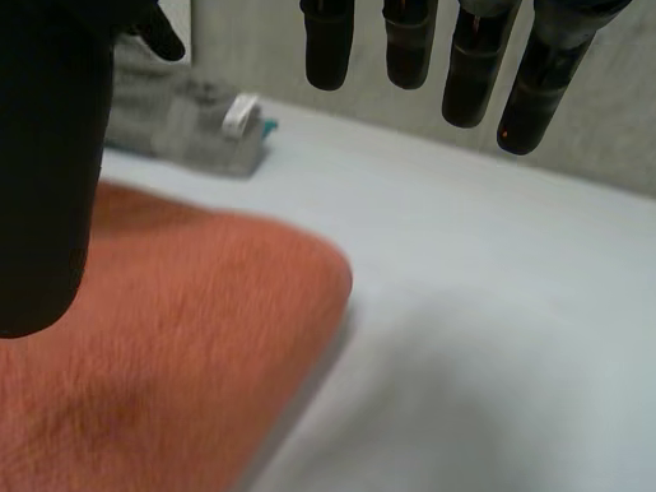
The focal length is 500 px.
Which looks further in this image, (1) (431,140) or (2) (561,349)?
(1) (431,140)

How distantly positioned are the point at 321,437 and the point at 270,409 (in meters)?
0.029

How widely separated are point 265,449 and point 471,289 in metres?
0.183

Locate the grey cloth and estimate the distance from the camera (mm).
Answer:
(180,116), 509 mm

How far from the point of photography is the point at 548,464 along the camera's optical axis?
19.9 centimetres

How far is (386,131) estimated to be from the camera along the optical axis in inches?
29.08

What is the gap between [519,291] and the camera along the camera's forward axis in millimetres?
327

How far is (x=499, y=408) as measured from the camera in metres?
0.225

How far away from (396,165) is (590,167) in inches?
9.35

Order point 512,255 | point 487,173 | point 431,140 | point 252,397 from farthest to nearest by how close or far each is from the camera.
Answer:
point 431,140 > point 487,173 > point 512,255 > point 252,397

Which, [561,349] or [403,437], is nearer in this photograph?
[403,437]

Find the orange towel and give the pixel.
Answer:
[84,434]

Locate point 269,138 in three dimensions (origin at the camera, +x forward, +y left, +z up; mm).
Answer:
(613, 71, 130)

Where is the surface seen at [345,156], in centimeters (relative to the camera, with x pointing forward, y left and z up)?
(57.8, -2.0, 10.2)

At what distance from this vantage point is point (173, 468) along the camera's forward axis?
0.476 feet

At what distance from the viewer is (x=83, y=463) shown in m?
0.139

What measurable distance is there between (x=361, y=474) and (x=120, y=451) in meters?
0.087

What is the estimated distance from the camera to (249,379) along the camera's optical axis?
0.180 meters

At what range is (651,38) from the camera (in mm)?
539
